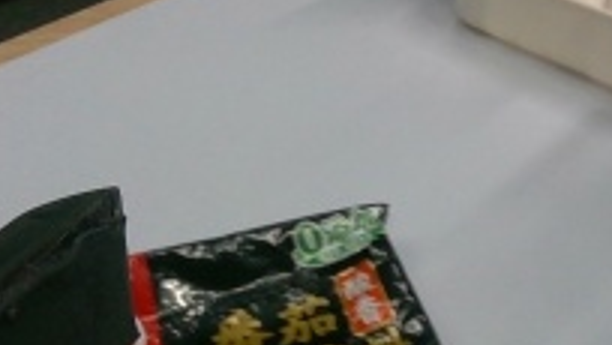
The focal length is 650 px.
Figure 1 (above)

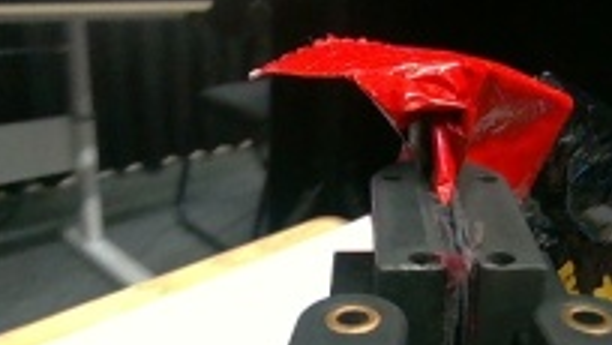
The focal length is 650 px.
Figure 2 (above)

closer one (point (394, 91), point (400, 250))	point (400, 250)
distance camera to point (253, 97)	74.1 inches
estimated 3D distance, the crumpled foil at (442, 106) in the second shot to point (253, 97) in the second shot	70.9 inches
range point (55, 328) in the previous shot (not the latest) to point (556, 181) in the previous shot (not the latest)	11.7 inches
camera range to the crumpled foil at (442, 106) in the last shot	3.9 inches
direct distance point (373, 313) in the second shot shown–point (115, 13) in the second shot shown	50.1 inches
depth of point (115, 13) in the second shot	49.3 inches
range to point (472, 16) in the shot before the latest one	16.7 inches
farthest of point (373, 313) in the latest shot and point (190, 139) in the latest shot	point (190, 139) in the latest shot
